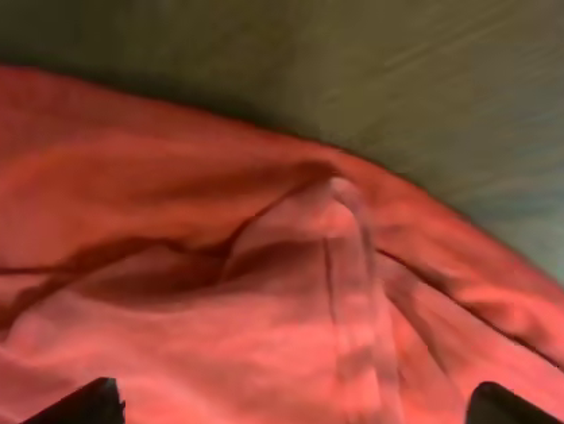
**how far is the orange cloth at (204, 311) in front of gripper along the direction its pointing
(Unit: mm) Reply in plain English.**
The approach-axis offset between the TCP and the orange cloth at (204, 311) is 117 millimeters.

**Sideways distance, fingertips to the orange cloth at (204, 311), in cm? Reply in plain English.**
The lateral move that lines the hand up with the orange cloth at (204, 311) is 4.7 centimeters to the left.

